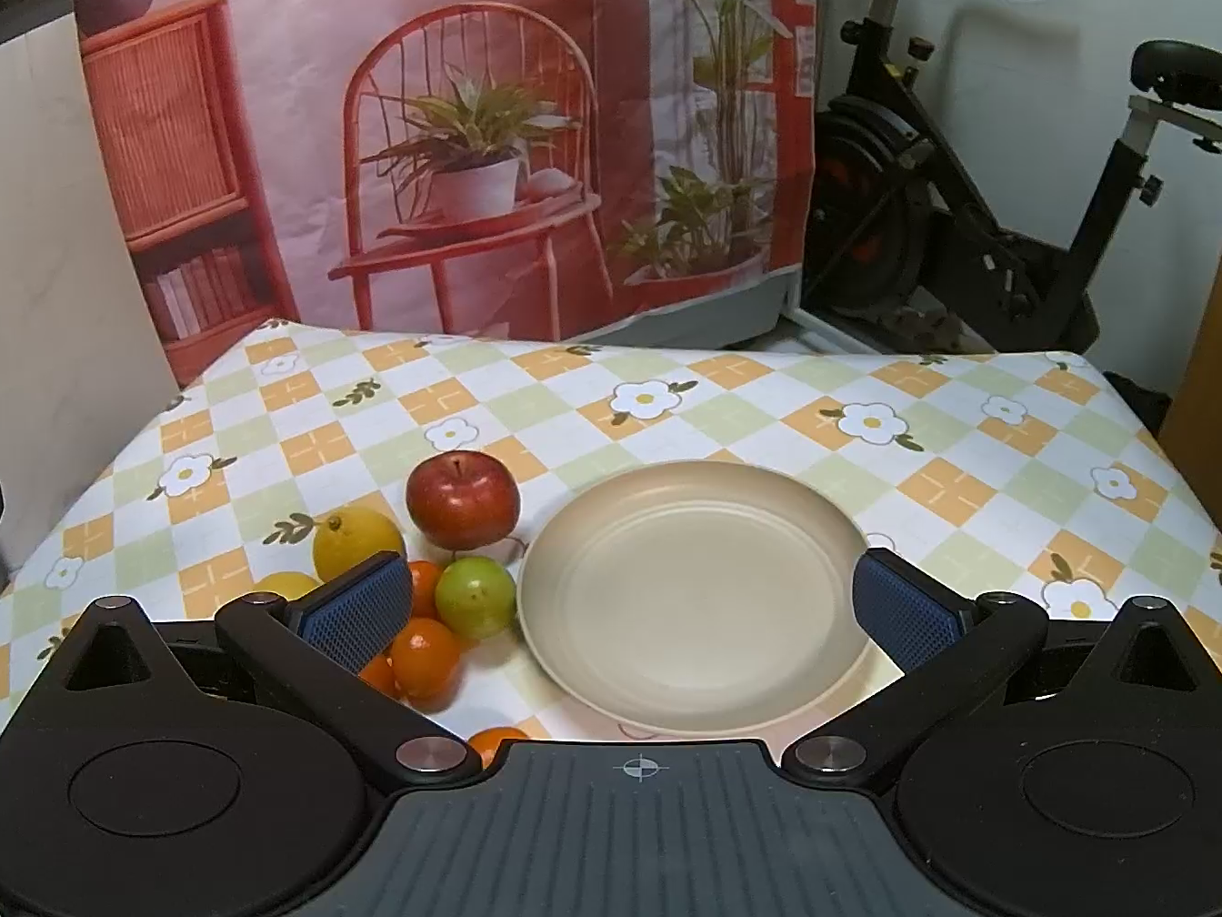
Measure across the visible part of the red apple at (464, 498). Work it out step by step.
Physical size ~ 6.5 cm
Edge pixels: (411, 516), (514, 482)
Size in pixels = sqrt((514 - 411)**2 + (516 - 482)**2) = 108 px
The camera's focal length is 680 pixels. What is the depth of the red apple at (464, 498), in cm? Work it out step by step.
Depth = focal length * physical size / size in pixels = 680 * 6.5 / 108 = 40.9 cm
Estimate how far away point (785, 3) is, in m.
1.108
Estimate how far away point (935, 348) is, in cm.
145.2
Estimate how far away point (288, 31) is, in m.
0.709
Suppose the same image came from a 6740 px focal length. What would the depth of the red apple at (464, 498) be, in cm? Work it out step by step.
Depth = focal length * physical size / size in pixels = 6740 * 6.5 / 108 = 405.6 cm
